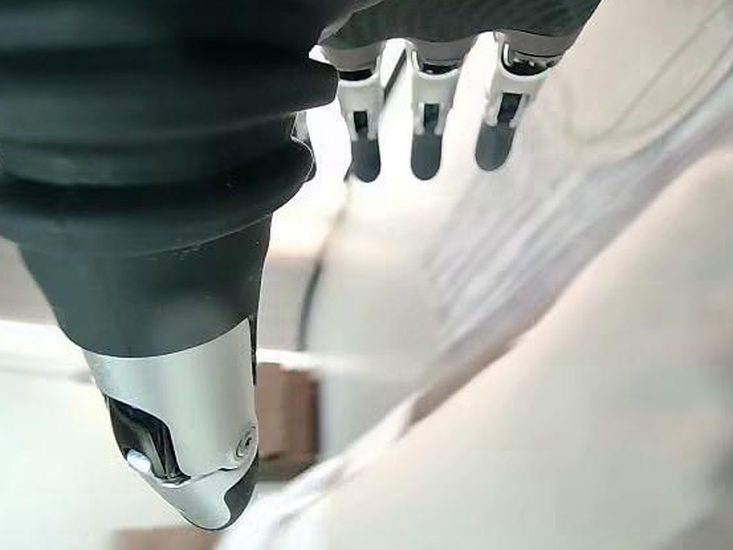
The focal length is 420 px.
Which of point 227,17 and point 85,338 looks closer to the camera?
point 227,17

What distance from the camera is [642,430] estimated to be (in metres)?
0.298

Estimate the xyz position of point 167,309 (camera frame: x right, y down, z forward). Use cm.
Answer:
(-3.6, 0.6, 7.6)

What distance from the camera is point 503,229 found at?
1060 millimetres

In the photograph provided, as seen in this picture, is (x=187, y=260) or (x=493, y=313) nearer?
(x=187, y=260)

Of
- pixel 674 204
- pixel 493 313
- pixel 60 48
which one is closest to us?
pixel 60 48

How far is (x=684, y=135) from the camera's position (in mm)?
698

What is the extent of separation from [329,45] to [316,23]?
1.24 inches

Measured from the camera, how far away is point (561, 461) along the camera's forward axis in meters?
0.315

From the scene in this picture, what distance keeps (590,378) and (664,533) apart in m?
0.109

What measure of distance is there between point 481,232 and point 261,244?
1111 millimetres

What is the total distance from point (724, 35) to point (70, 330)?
3.110 ft

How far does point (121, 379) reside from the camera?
9.1 cm

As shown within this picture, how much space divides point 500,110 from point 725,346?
0.299m

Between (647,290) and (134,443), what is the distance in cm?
39.1

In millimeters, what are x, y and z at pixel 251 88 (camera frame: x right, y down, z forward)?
(-16, -26, 59)

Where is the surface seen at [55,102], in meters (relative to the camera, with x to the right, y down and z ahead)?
(-0.038, -0.021, 0.052)

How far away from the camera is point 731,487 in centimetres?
26.6

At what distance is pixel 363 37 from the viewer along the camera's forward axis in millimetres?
96

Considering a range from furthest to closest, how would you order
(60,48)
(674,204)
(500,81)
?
1. (674,204)
2. (500,81)
3. (60,48)

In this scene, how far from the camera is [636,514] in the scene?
27.4cm

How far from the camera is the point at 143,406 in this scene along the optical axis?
99 mm

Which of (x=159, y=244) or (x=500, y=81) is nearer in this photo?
(x=159, y=244)
